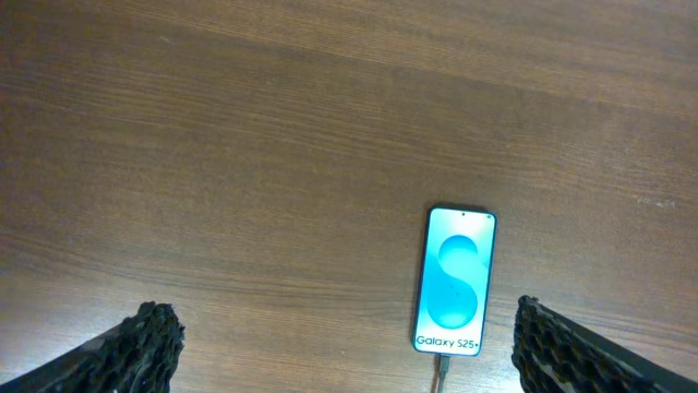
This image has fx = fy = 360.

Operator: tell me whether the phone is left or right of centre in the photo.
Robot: right
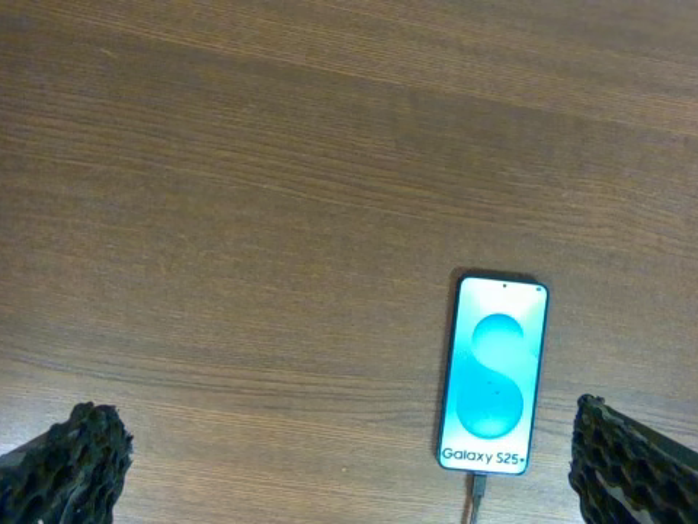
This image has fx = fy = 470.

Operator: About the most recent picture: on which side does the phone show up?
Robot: right
